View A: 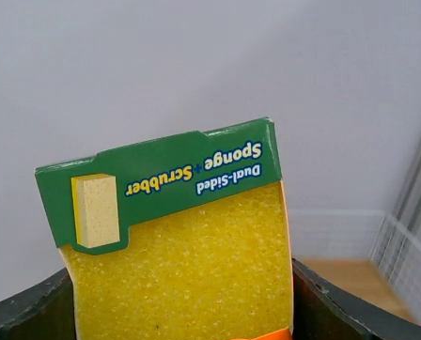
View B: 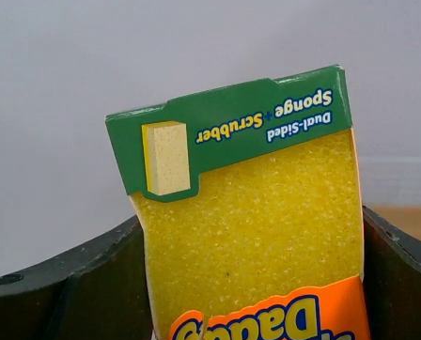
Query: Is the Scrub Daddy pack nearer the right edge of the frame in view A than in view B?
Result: no
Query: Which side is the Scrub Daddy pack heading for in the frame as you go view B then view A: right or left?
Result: left
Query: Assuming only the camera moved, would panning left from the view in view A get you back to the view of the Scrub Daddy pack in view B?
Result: yes
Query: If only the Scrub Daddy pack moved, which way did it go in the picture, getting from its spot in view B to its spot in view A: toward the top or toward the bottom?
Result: toward the bottom
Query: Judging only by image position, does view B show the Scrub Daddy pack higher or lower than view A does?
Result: higher
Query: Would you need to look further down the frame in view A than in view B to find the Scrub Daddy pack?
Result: yes
